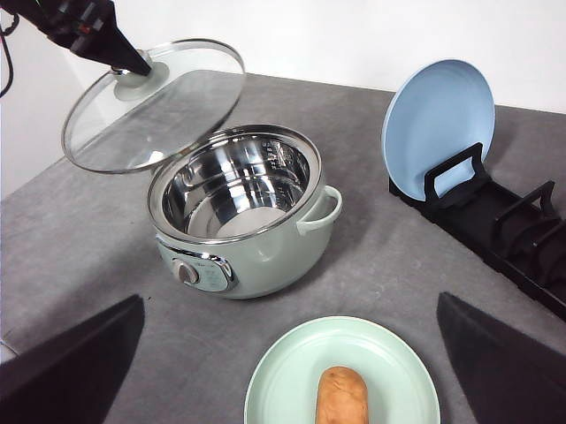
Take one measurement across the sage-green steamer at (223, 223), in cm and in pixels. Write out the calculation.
Actual span ≈ 22.9 cm
Edges: (162, 255), (322, 172)
Apparent span = √((322 − 162)² + (255 − 172)²) = 180 px
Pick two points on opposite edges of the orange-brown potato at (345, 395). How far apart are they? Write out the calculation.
Actual span ≈ 5.0 cm
Edges: (317, 395), (367, 395)
Apparent span = 367 − 317 = 50 px
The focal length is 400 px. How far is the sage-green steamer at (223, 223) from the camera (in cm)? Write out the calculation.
Distance from the camera = focal length × actual span ÷ apparent span = 400 × 22.9 ÷ 180 = 50.9 cm
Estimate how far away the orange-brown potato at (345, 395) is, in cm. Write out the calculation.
Distance from the camera = focal length × actual span ÷ apparent span = 400 × 5.0 ÷ 50 = 40.0 cm
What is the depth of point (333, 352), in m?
0.474
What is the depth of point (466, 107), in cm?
59.6
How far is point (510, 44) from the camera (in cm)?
68.8
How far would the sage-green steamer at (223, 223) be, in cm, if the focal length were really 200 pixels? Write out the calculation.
Distance from the camera = focal length × actual span ÷ apparent span = 200 × 22.9 ÷ 180 = 25.4 cm
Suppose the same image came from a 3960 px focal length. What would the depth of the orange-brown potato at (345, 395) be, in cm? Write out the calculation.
Distance from the camera = focal length × actual span ÷ apparent span = 3960 × 5.0 ÷ 50 = 396.0 cm
